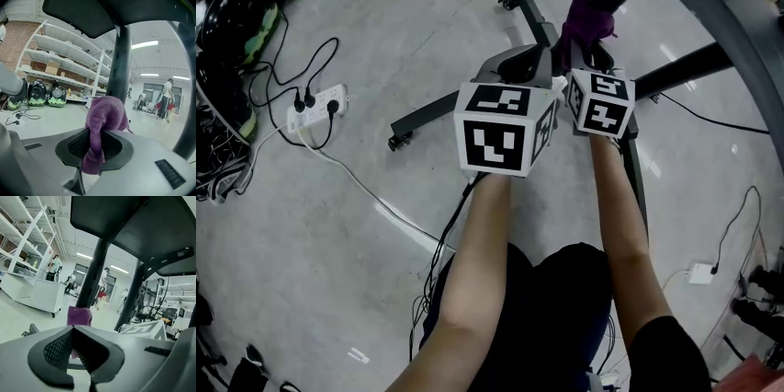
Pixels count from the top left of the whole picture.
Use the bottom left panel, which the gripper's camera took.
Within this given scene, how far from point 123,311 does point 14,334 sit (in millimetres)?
636

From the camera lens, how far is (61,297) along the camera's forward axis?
107.3 cm

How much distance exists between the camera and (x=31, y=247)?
3.729ft

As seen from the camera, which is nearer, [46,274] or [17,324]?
[17,324]

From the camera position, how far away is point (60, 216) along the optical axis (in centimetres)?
185.3

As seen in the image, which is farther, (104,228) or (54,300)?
(54,300)

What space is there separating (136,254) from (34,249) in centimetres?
208.2

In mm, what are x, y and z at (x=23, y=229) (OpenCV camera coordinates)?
(-1681, -1630, 1011)

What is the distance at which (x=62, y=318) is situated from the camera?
3.226 ft

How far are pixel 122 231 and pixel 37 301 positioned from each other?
0.993 meters

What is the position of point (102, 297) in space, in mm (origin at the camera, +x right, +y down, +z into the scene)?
(219, 171, 3582)

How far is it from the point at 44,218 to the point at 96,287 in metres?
2.333

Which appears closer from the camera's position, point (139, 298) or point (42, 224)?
point (42, 224)

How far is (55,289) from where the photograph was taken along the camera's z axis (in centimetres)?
81.7

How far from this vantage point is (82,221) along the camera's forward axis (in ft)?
0.619

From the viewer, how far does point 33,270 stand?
169.6 centimetres

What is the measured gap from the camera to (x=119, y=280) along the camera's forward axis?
6.195 metres
